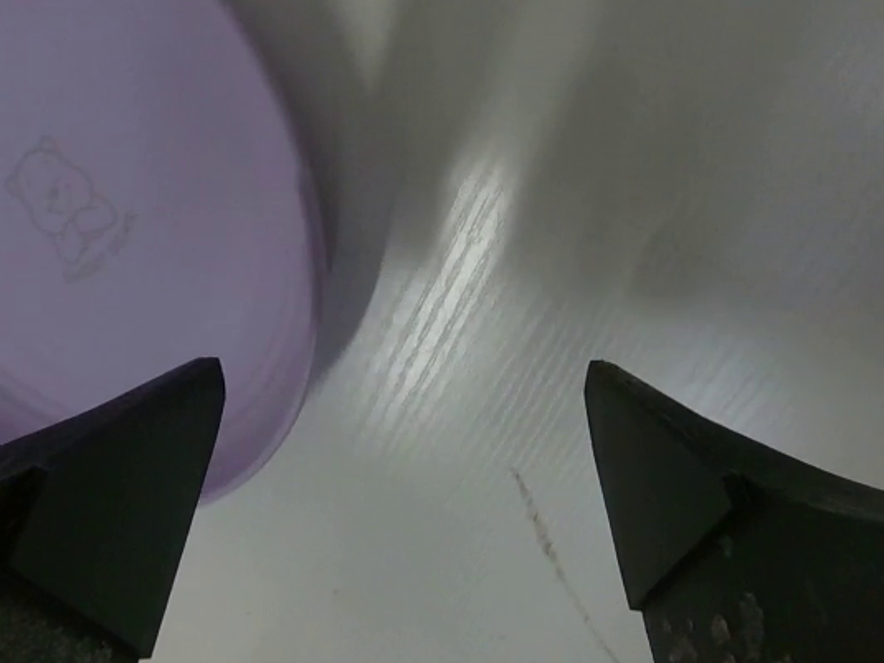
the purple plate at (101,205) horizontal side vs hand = left
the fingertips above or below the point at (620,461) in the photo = above
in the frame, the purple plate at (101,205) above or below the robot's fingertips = above
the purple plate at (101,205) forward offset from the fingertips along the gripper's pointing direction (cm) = 6.7
